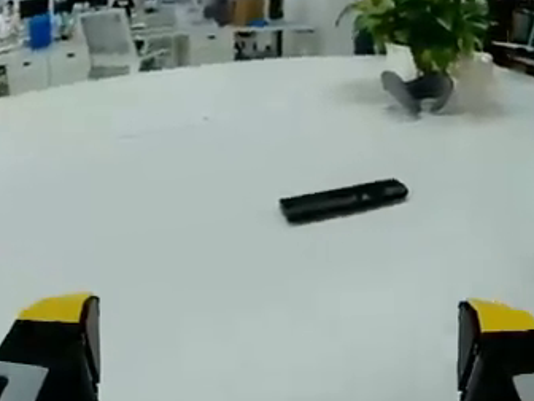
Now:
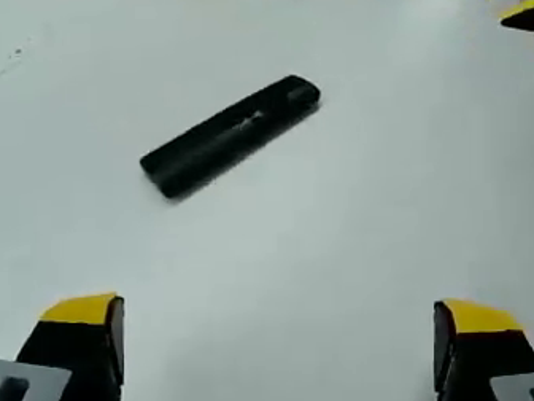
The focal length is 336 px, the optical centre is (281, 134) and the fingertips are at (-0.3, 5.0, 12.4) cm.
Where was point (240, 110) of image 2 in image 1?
[349, 191]
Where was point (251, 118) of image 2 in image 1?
[358, 197]
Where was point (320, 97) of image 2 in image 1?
[407, 195]
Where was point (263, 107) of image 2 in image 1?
[368, 192]
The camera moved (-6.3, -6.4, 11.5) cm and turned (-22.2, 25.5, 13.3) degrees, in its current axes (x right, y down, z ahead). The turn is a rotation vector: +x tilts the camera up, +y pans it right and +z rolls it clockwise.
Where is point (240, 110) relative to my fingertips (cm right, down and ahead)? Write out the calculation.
Same point in image 1: (349, 191)
Lens distortion: small
Without the rotation = (349, 191) rotated by (22.2, -25.5, -13.3) degrees = (192, 58)
Parallax in y = 58 - 110 = -52 px
Pixels from centre = 58 - 134 = -76 px
Depth = (focal length * move down - pixels from centre * move ahead) / parallax = (336 * (-6.4) - (-76) * 11.5) / (-52) = (-2150.4 - (-874)) / (-52) = -1276.4 / (-52) = 24.5 cm
Right of the camera = (x - centre x) * depth / focal length = (240 - 281) * 24.5 / 336 = -3.0 cm
Down from the camera = (y - centre y) * depth / focal length = (110 - 134) * 24.5 / 336 = -1.8 cm
From the fingertips = (right, down, depth) - fingertips = (-3.0, -1.8, 24.5) - (-0.3, 5.0, 12.4) = (-2.7, -6.8, 12.1) cm
If I closed now, would that point be between the fingertips? no
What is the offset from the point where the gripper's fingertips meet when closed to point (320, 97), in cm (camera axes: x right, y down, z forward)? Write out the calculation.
Same point in image 1: (407, 195)
Lens distortion: too large to triangulate
Depth by eye: about 27.8 cm
Right of the camera = (x - centre x) * depth / focal length = (320 - 281) * 27.8 / 336 = 3.2 cm
Down from the camera = (y - centre y) * depth / focal length = (97 - 134) * 27.8 / 336 = -3.1 cm
From the fingertips = (right, down, depth) - fingertips = (3.2, -3.1, 27.8) - (-0.3, 5.0, 12.4) = (3.5, -8.1, 15.4) cm
If I closed now, would that point be between the fingertips? no
